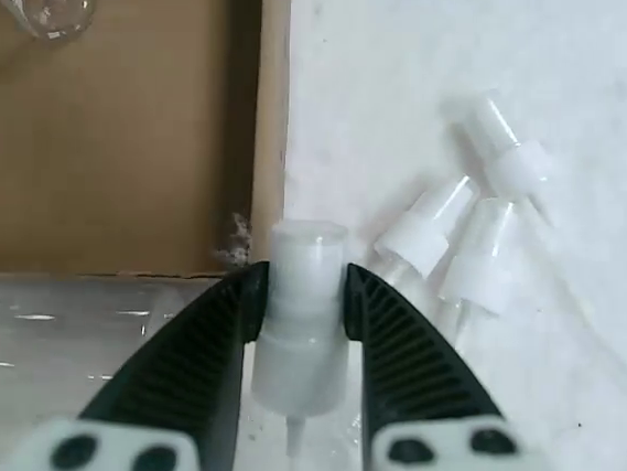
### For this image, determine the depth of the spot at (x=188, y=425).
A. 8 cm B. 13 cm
A

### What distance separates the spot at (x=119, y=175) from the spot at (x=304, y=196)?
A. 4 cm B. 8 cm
B

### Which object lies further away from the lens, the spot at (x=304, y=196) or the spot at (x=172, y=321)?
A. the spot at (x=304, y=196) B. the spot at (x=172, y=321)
A

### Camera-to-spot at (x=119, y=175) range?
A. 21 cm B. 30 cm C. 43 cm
A

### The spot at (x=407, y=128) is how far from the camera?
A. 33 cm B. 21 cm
B

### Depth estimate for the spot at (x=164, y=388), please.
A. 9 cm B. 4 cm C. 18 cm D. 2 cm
A

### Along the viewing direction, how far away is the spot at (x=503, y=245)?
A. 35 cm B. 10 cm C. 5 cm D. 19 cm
D

